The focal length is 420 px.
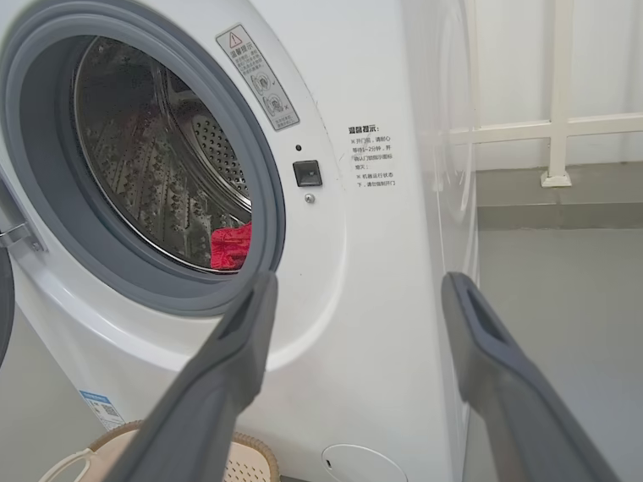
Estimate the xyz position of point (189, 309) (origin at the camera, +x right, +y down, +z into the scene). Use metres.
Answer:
(-0.150, 0.077, 0.491)

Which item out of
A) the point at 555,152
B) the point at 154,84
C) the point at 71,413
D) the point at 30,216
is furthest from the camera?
the point at 555,152

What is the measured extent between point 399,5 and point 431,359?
28.7cm

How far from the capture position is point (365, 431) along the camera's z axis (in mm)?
465

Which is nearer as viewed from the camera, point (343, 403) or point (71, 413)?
point (343, 403)

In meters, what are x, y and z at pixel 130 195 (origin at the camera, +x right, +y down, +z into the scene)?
(-0.307, -0.074, 0.684)

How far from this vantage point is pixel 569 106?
3.011ft

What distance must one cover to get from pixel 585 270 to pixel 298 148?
0.769m

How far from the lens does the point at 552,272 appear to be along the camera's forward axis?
852 millimetres

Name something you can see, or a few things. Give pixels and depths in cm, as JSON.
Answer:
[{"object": "white railing", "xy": [557, 125], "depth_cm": 93.9}]

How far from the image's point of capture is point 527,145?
102.9 centimetres

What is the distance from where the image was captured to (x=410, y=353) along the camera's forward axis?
377 millimetres

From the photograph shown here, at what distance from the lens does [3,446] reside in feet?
2.637

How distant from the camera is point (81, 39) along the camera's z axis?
1.375 ft

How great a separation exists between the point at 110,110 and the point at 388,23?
0.546 m

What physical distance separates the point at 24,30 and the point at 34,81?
0.062 metres

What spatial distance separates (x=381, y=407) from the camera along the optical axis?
1.419 ft

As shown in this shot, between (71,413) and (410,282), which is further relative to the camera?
(71,413)
